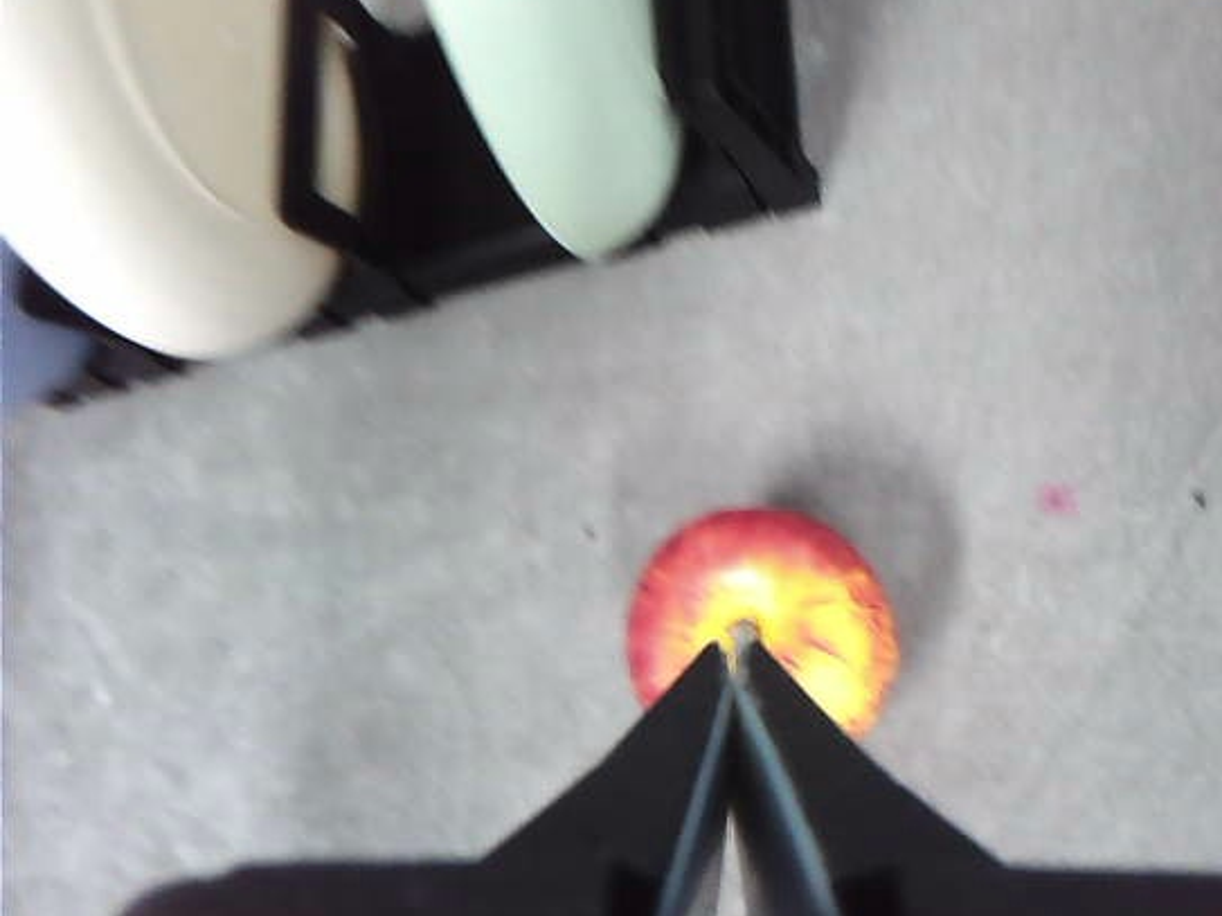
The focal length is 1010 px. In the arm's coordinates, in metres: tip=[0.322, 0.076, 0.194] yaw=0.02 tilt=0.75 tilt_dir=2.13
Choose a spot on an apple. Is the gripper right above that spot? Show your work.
Apple: pixel (764, 617)
Where the gripper would land: (1000, 707)
Gap right in the image ~ -0.048 m
Gap up in the image ~ 0.021 m
Image right, in the arm's axes = (cos(yaw), sin(yaw)) = (cos(0.02), sin(0.02)) = (1.000, 0.020)
Image up, in the arm's axes = (-sin(yaw), cos(yaw)) = (-0.020, 1.000)
Move = gap right * image right + gap up * image up = -0.048 * (1.000, 0.020) + 0.021 * (-0.020, 1.000) = (-0.048, 0.020) m
New position = tip + move = (0.322, 0.076) + (-0.048, 0.020) = (0.274, 0.096) m
Length of the move = sqrt((-0.048)**2 + 0.020**2) = 0.052 m
Lined up (within 0.02 m)? 0.052 >= 0.02, so no
